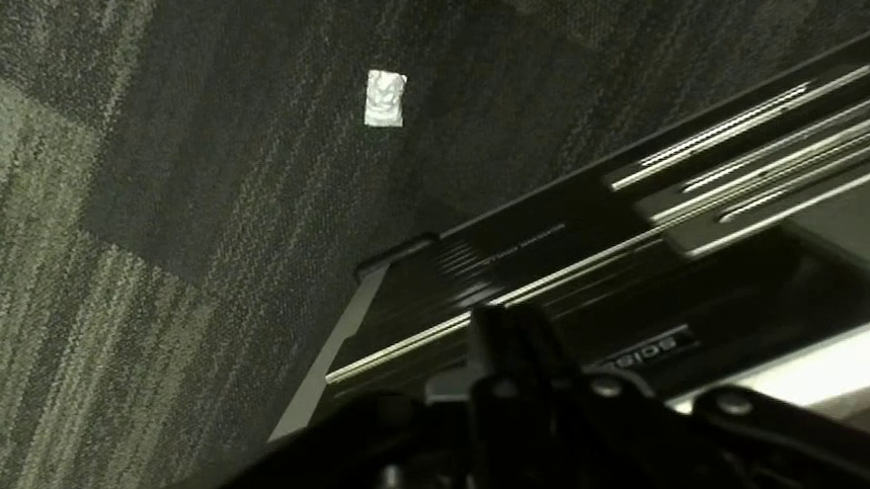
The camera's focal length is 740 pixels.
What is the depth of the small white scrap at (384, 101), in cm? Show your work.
Physical size ≈ 6.3 cm
Edges: (382, 126), (387, 71)
Apparent size = √((387 - 382)² + (126 - 71)²) = 55 px
Depth = focal length · physical size / apparent size = 740 · 6.3 / 55 = 84.8 cm
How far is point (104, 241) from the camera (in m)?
1.005
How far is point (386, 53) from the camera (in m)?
0.879
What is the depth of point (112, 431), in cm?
112.0
